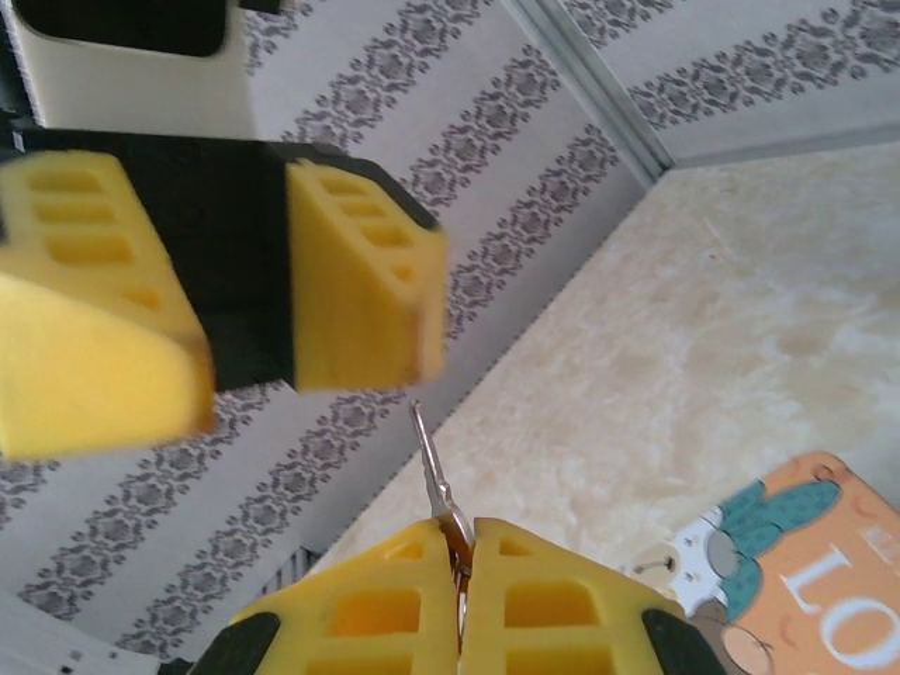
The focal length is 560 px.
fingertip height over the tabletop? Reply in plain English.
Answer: The tool tip's height over the tabletop is 246 millimeters.
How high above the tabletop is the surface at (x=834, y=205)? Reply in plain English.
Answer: Relative to the tabletop, the height of the surface at (x=834, y=205) is 0 millimeters.
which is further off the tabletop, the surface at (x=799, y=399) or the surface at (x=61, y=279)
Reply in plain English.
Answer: Of the surface at (x=799, y=399) and the surface at (x=61, y=279), the surface at (x=61, y=279) is higher.
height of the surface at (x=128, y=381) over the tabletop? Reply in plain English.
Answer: The surface at (x=128, y=381) is 302 millimeters above the tabletop.
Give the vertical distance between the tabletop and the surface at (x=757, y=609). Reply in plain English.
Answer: Measured up from the tabletop, the surface at (x=757, y=609) is at 72 millimeters.
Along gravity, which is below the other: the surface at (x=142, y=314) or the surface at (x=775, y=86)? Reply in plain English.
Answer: Of the surface at (x=142, y=314) and the surface at (x=775, y=86), the surface at (x=775, y=86) is lower.
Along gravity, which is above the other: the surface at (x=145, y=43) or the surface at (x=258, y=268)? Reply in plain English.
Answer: The one that's higher is the surface at (x=145, y=43).
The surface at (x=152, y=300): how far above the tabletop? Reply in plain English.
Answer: The surface at (x=152, y=300) is 307 millimeters above the tabletop.
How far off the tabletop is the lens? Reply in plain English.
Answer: The lens's height over the tabletop is 301 millimeters.
